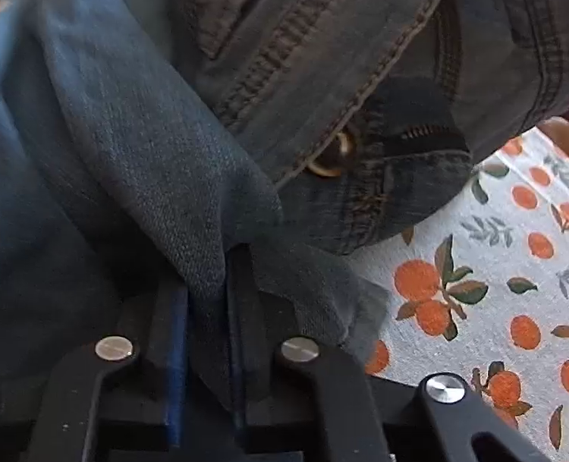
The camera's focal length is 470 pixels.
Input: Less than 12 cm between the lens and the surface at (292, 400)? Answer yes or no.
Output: Yes.
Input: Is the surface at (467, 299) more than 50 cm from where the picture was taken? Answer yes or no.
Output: No.
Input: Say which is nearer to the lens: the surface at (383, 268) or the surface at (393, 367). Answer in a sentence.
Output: For the surface at (383, 268) versus the surface at (393, 367), closer to the camera is the surface at (393, 367).
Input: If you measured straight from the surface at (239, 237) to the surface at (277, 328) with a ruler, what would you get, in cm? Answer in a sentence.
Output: The Euclidean distance from the surface at (239, 237) to the surface at (277, 328) measures 3.1 cm.
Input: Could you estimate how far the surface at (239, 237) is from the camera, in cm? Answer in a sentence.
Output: The distance from the camera to the surface at (239, 237) is 11.5 cm.
